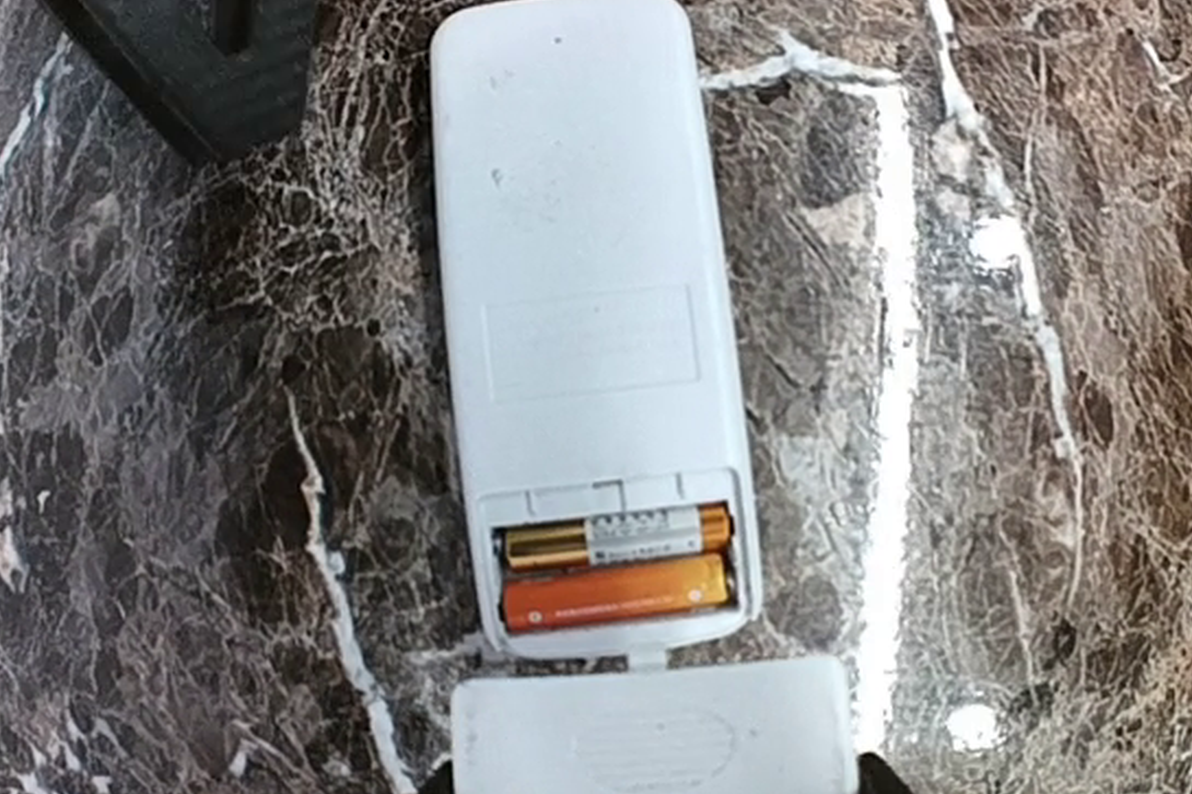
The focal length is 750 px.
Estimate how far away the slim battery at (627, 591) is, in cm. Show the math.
True size ≈ 4.2 cm
Edge pixels: (505, 608), (726, 579)
Size in the image = √((726 − 505)² + (608 − 579)²) = 223 px
Depth = focal length × true size ÷ size in the image = 750 × 4.2 ÷ 223 = 14.1 cm
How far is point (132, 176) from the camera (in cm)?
14.8
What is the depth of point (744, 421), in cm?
13.9
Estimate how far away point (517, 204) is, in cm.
13.5
